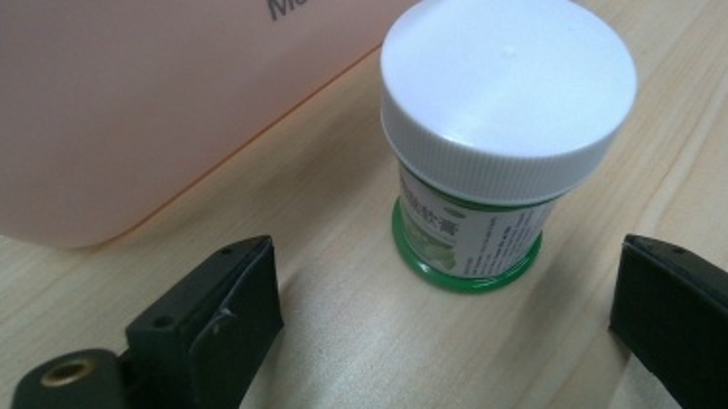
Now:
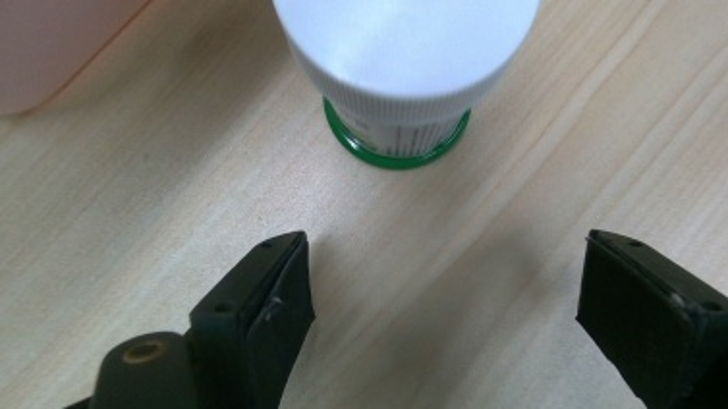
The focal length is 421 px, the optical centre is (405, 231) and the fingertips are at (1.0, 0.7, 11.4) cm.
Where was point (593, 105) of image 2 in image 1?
[666, 225]
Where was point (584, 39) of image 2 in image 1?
[638, 169]
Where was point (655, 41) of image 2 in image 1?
[708, 167]
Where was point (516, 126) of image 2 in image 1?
[591, 247]
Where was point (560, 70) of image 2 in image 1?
[623, 196]
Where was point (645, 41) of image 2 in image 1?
[698, 167]
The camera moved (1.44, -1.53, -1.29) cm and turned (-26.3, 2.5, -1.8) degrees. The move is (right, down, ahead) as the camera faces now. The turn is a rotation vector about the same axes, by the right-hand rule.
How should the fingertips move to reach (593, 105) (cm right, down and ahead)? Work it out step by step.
In image 1: (666, 225)
Lens distortion: small
With the camera's turn undone = (666, 225) rotated by (26.3, -2.5, 1.8) degrees = (673, 28)
Disparity in x = 673 - 593 = 80 px
Pixels from centre = 673 - 405 = 268 px
Depth = (focal length * move right - pixels from centre * move ahead) / disparity = (421 * 1.44 - 268 * (-1.29)) / 80 = (606.24 - (-345.72)) / 80 = 951.96 / 80 = 11.9 cm
Right of the camera = (x - centre x) * depth / focal length = (593 - 405) * 11.9 / 421 = 5.3 cm
Down from the camera = (y - centre y) * depth / focal length = (105 - 231) * 11.9 / 421 = -3.6 cm
From the fingertips = (right, down, depth) - fingertips = (5.3, -3.6, 11.9) - (1.0, 0.7, 11.4) = (4.3, -4.3, 0.5) cm
Is that point where the fingertips would close? no
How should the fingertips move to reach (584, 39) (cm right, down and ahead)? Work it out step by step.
In image 1: (638, 169)
Lens distortion: small
With the camera's turn undone = (638, 169) rotated by (26.3, -2.5, 1.8) degrees = (662, -46)
Disparity in y = -46 - 39 = -85 px
Pixels from centre = -46 - 231 = -277 px
Depth = (focal length * move down - pixels from centre * move ahead) / disparity = (421 * (-1.53) - (-277) * (-1.29)) / (-85) = (-644.13 - 357.33) / (-85) = -1001.46 / (-85) = 11.8 cm
Right of the camera = (x - centre x) * depth / focal length = (584 - 405) * 11.8 / 421 = 5.0 cm
Down from the camera = (y - centre y) * depth / focal length = (39 - 231) * 11.8 / 421 = -5.4 cm
From the fingertips = (right, down, depth) - fingertips = (5.0, -5.4, 11.8) - (1.0, 0.7, 11.4) = (4.0, -6.1, 0.4) cm
Is that point where the fingertips would close? no
